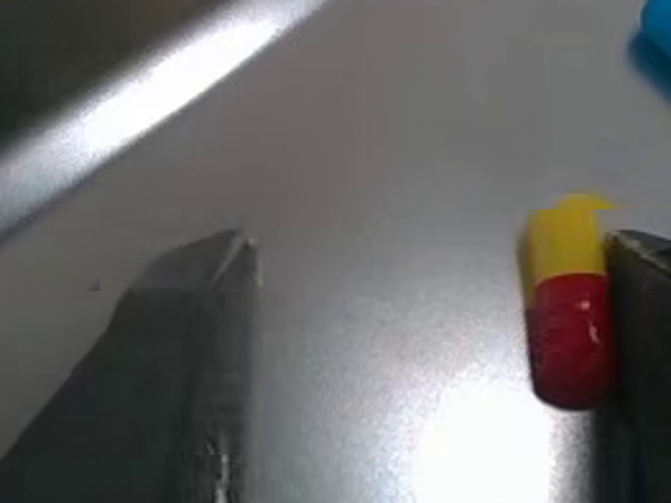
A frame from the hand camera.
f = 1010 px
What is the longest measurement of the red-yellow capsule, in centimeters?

approximately 2.1 centimeters

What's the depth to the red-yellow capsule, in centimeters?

approximately 9.6 centimeters

